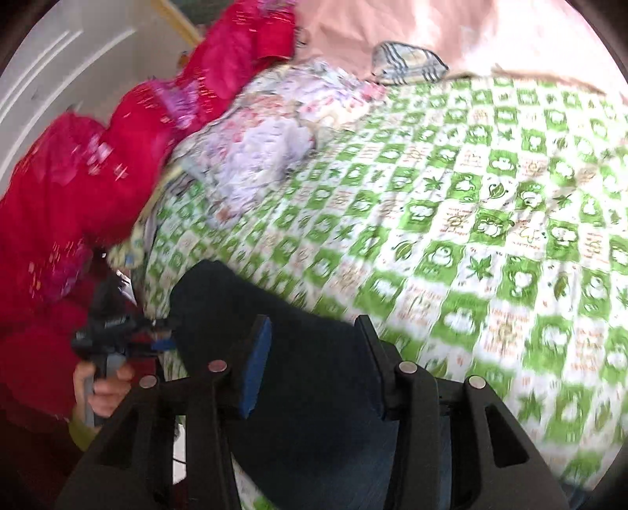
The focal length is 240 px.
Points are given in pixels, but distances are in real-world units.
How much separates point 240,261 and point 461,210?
1.019ft

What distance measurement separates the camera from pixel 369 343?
0.093 meters

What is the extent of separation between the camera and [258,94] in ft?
1.477

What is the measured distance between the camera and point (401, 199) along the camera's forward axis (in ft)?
0.837

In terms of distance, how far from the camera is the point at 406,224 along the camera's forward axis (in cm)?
23.7

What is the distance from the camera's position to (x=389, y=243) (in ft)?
0.778

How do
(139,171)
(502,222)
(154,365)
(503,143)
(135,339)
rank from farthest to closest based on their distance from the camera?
(154,365)
(139,171)
(135,339)
(503,143)
(502,222)

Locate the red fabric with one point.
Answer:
(98, 168)

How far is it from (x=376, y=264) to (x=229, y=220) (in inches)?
12.62

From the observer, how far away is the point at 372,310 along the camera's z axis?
205mm

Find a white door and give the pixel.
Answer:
(59,79)

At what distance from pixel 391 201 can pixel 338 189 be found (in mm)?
91

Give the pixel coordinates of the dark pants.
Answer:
(309,372)

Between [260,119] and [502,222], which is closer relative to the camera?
[502,222]

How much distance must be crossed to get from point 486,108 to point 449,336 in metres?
0.316

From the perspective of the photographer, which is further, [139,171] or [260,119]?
[260,119]

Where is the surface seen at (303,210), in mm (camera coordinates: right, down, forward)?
(-12, -72, 354)

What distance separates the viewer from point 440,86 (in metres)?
0.298

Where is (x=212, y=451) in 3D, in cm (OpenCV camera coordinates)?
(-2.4, 4.7, 4.1)

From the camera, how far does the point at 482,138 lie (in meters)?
0.219
